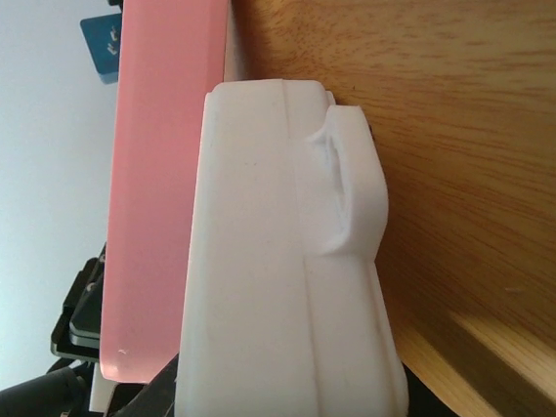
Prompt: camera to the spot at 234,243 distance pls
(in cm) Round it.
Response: Maybe 7 centimeters.

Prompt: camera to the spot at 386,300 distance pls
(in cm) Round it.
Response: Maybe 10 centimeters.

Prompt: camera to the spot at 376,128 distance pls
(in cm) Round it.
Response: Maybe 8 centimeters.

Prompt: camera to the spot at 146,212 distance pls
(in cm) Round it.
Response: Maybe 11 centimeters.

